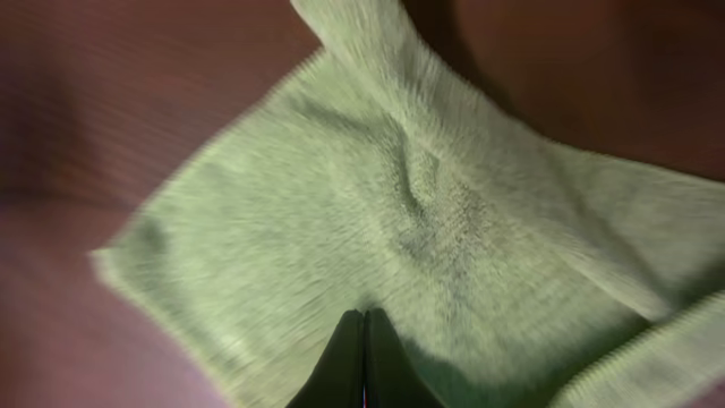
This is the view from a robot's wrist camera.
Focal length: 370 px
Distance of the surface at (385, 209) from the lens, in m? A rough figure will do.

0.20 m.

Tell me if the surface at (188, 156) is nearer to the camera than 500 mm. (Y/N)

Y.

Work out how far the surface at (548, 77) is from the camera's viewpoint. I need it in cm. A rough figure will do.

18 cm.

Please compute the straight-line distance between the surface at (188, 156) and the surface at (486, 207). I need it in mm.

167 mm.

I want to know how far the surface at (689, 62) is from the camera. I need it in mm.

168 mm.

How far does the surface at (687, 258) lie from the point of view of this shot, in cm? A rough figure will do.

18 cm.

